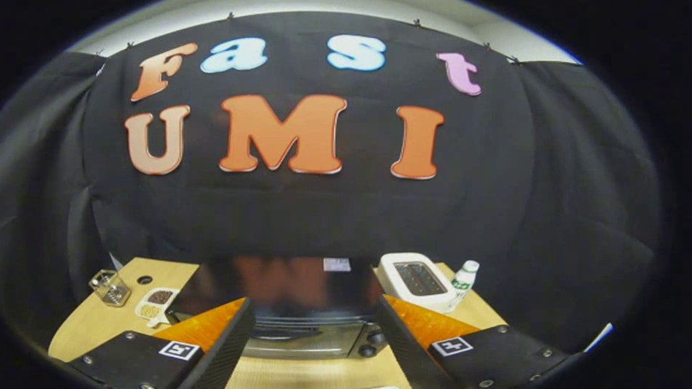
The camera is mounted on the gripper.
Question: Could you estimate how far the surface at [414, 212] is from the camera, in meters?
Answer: Roughly 0.798 m.

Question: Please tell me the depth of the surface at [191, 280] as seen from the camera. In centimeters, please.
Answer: I'd say 34.9 cm.

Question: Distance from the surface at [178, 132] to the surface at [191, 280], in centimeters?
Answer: About 58.3 cm, straight-line.

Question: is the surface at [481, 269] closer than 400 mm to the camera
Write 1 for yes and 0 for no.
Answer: 0

